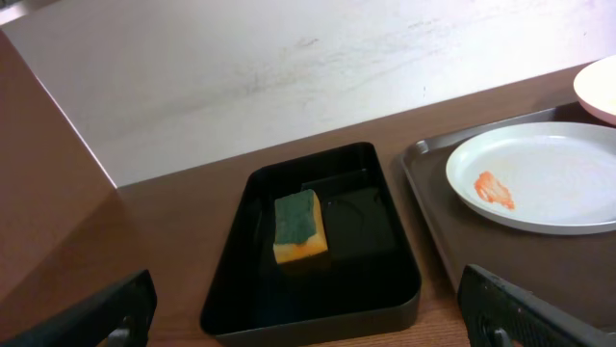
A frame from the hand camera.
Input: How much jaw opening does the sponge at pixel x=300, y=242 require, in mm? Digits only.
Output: 53
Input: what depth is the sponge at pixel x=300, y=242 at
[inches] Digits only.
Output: 13.1
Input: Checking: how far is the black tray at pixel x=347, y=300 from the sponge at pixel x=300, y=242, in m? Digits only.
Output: 0.077
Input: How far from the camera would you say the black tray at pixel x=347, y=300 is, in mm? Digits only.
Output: 286
